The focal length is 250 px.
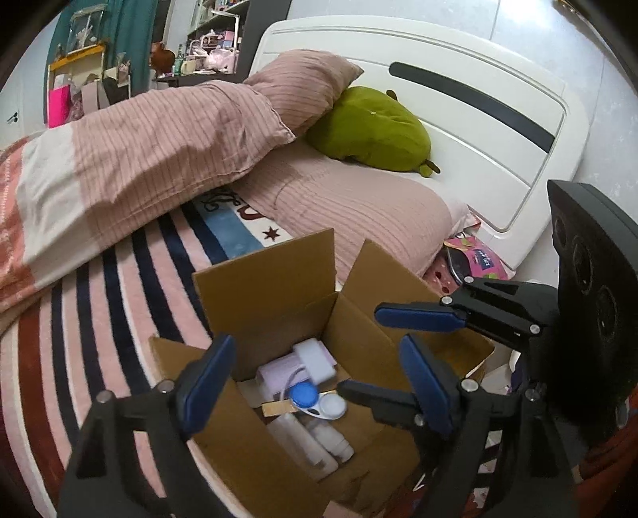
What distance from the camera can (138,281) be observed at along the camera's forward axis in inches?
12.79

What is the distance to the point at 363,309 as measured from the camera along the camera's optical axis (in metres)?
0.236

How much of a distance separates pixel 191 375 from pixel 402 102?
79.5 centimetres

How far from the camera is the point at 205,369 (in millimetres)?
83

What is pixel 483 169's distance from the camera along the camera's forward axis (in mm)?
490

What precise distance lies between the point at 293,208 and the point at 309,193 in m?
0.045

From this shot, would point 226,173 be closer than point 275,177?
Yes

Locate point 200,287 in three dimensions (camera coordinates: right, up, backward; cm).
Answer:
(-8.2, -1.2, -15.6)

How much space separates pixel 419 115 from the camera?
559mm

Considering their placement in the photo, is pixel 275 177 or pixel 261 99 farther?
pixel 275 177

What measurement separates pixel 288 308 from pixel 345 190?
332 mm

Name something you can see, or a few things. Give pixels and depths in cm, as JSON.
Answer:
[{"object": "colourful bag", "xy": [475, 259], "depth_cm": 42.2}, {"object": "white headboard", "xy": [459, 104], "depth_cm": 46.4}, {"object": "green plush cushion", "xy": [371, 128], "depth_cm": 50.0}, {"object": "white block", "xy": [315, 359], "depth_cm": 25.8}, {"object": "pink pillow", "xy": [359, 211], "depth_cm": 41.4}, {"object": "open cardboard box", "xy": [263, 287], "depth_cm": 19.3}]

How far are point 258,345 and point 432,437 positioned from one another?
0.179 m

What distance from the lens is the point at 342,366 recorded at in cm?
29.5

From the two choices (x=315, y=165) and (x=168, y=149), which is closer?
(x=168, y=149)

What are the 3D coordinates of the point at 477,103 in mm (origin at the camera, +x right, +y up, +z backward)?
(419, 438, -426)

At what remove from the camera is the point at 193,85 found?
87.5 centimetres

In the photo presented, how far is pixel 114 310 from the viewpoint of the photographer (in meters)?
0.277
